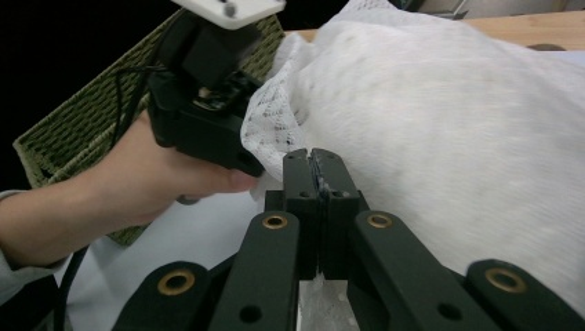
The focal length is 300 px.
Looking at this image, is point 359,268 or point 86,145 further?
point 86,145

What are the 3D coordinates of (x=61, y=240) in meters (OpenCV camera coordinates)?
(-0.173, 0.057, 0.223)

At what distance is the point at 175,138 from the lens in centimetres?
16.9

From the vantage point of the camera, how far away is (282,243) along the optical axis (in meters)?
0.06

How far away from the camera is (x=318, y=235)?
0.08 meters

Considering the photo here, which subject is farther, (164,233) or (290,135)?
(164,233)

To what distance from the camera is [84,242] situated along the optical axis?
0.23 meters

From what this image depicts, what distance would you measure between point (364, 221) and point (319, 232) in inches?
0.66

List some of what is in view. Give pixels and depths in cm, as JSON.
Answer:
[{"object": "green basket", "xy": [83, 130], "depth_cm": 52.2}]

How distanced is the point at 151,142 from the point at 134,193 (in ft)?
0.12

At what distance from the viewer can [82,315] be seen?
1.125ft

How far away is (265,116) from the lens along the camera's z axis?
0.14m

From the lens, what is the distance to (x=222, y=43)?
0.14 m

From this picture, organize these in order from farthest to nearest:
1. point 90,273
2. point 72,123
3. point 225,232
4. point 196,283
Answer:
point 72,123 → point 90,273 → point 225,232 → point 196,283

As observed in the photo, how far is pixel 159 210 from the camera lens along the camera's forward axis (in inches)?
8.57

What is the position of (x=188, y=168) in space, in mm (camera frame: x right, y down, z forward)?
(-66, 2, 191)

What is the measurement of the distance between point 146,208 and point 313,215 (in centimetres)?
17.0
